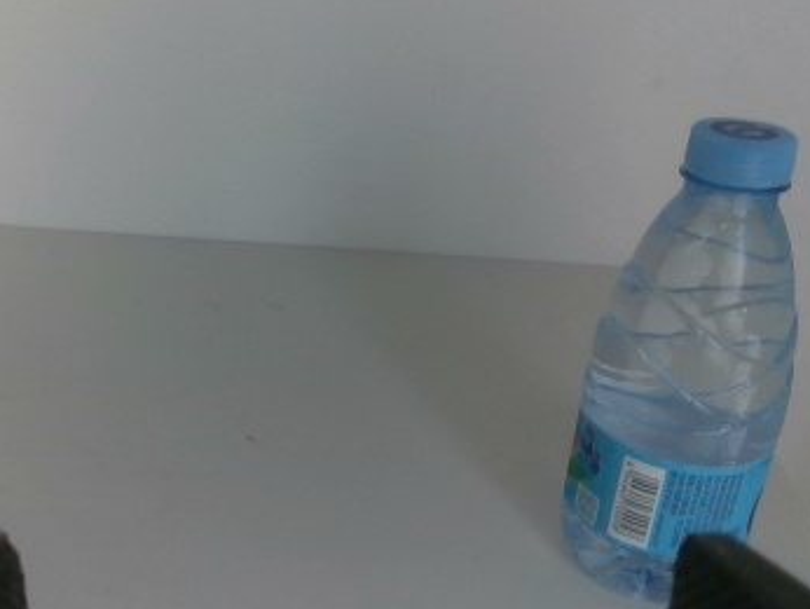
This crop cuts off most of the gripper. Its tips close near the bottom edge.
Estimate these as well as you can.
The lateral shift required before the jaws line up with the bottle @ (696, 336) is five inches to the right.
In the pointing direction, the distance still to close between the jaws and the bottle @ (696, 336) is eight inches.
